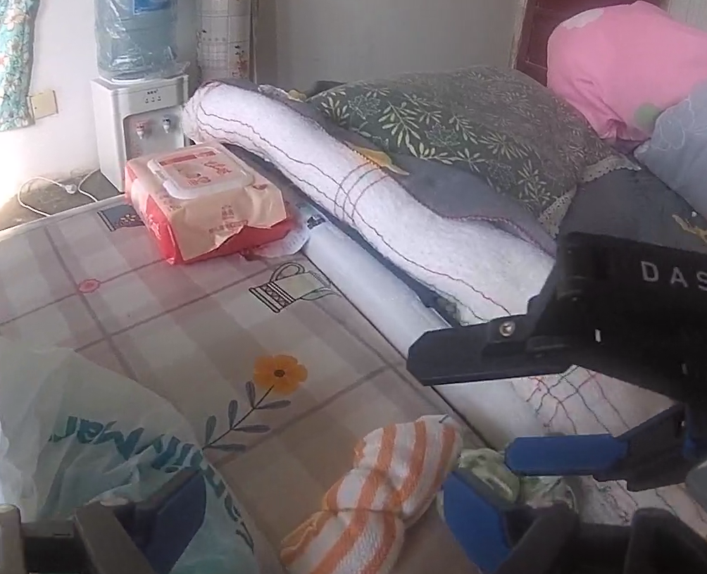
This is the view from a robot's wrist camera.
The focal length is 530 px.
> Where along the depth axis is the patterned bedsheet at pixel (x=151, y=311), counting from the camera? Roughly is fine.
40 centimeters
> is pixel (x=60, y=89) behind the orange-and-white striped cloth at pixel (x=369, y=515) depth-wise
yes
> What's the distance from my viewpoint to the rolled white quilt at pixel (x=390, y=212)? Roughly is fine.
41 centimeters
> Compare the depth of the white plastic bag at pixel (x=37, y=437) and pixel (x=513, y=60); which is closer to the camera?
the white plastic bag at pixel (x=37, y=437)
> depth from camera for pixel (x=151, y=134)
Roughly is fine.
156 centimeters
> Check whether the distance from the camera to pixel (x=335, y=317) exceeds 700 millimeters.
no
